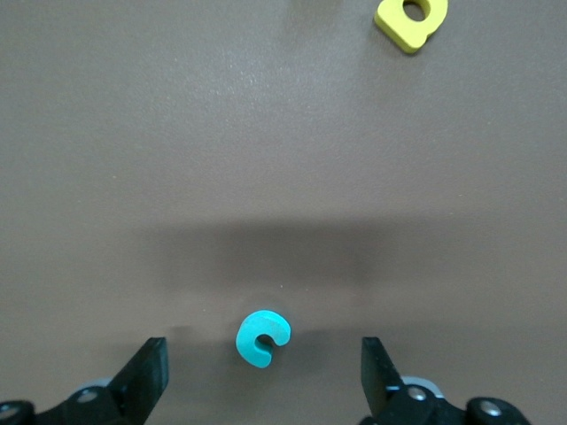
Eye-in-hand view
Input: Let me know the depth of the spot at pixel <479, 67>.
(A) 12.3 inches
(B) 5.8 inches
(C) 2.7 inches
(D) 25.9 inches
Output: (B)
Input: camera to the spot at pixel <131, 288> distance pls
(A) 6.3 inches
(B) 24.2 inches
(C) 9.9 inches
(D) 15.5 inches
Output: (A)
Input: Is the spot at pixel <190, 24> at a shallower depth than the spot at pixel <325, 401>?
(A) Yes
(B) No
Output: (A)
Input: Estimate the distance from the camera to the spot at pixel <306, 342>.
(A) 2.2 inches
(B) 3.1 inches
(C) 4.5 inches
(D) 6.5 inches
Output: (D)
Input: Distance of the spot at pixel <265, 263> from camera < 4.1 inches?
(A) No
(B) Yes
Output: (A)
